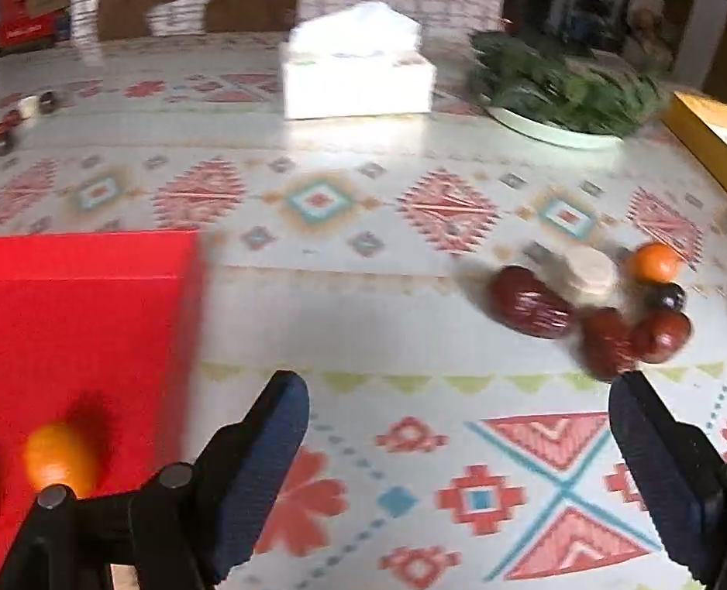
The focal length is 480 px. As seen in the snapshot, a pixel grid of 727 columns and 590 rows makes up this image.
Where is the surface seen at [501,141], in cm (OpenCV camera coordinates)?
(12.4, -14.1, 40.6)

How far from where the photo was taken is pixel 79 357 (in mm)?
224

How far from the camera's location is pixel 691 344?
0.241 meters

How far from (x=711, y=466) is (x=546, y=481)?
0.448 feet

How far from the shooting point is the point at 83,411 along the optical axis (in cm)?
20.2

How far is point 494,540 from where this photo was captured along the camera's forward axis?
0.565ft

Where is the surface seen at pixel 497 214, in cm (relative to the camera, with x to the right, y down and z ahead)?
(9.5, -5.7, 32.6)

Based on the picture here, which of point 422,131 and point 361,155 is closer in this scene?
point 361,155

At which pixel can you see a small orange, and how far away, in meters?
(656, 261), 0.254 meters

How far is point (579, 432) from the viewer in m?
0.206

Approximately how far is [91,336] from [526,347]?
24.0 centimetres

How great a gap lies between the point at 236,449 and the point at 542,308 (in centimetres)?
18.4

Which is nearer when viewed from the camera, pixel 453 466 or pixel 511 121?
pixel 453 466

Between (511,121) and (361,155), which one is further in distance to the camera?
(511,121)

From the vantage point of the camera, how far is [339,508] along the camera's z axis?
184mm

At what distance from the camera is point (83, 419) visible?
0.655 feet

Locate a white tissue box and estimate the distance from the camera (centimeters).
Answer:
(353, 76), 39.0 centimeters

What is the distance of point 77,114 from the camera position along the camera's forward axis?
1.419ft

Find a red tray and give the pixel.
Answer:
(36,315)

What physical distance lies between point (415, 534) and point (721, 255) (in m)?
0.319
